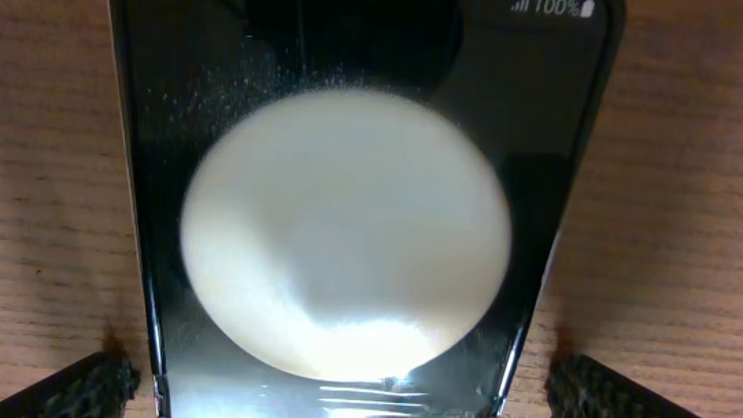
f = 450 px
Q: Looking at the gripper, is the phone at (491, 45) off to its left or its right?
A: Right
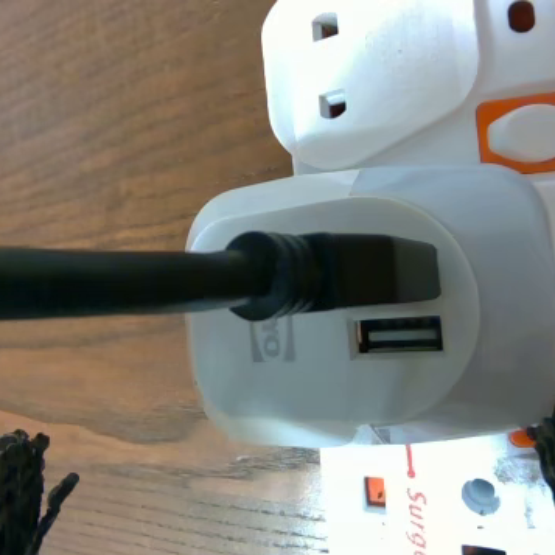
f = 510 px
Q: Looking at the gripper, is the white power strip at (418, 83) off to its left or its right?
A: Right
